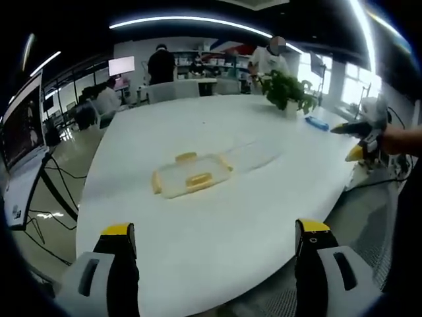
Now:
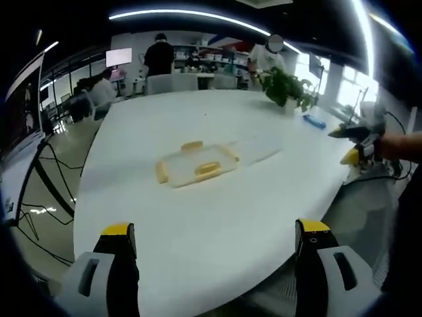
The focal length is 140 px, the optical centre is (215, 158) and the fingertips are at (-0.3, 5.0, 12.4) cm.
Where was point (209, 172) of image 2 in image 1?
[201, 183]
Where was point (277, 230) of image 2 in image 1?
[276, 235]
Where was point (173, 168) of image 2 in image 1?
[167, 179]
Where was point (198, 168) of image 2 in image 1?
[188, 180]
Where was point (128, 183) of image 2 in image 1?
[127, 193]
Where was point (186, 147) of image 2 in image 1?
[180, 158]
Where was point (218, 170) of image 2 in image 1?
[210, 181]
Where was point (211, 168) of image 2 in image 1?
[202, 180]
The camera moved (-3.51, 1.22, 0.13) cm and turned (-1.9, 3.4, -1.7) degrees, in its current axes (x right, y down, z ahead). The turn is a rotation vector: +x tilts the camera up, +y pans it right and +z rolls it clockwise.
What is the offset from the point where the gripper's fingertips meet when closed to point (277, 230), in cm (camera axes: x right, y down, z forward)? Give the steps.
Match in image 1: (276, 235)
Lens distortion: too large to triangulate
Depth by eye ≈ 21.7 cm
Right of the camera ≈ 11.6 cm
Down from the camera ≈ 13.5 cm
Offset = (right, down, depth) − fingertips = (11.6, 13.5, 21.7) − (-0.3, 5.0, 12.4) = (11.9, 8.5, 9.3) cm
Between the fingers? no
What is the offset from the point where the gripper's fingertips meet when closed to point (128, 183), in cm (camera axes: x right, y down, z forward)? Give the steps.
Match in image 1: (127, 193)
Lens distortion: too large to triangulate
Depth by eye ≈ 27.1 cm
Right of the camera ≈ -19.6 cm
Down from the camera ≈ 5.8 cm
Offset = (right, down, depth) − fingertips = (-19.6, 5.8, 27.1) − (-0.3, 5.0, 12.4) = (-19.3, 0.8, 14.7) cm
Between the fingers? no
